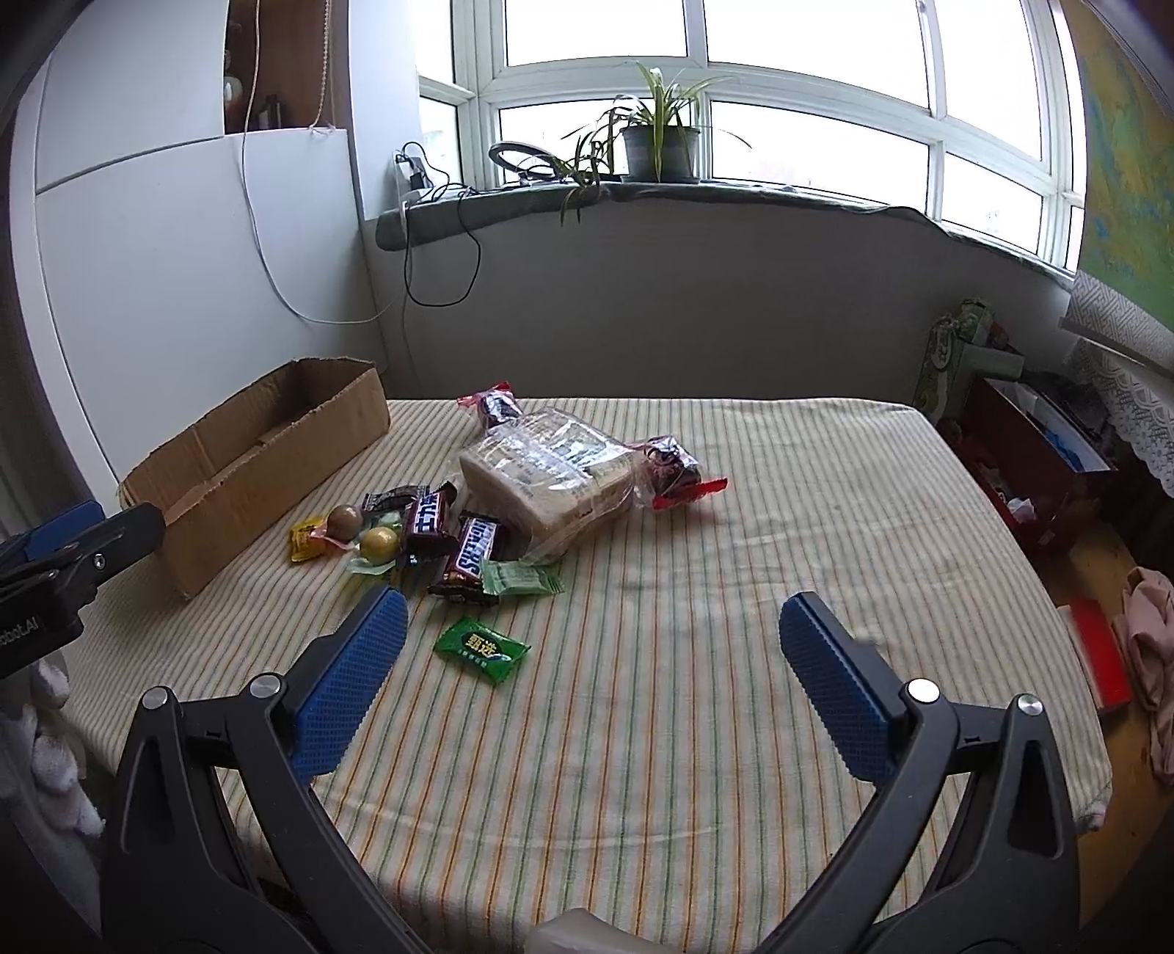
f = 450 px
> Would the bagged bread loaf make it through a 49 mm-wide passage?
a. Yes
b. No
b
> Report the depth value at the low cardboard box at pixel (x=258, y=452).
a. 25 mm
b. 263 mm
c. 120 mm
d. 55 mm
b
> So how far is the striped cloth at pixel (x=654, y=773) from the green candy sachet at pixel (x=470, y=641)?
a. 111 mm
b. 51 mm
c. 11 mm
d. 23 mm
a
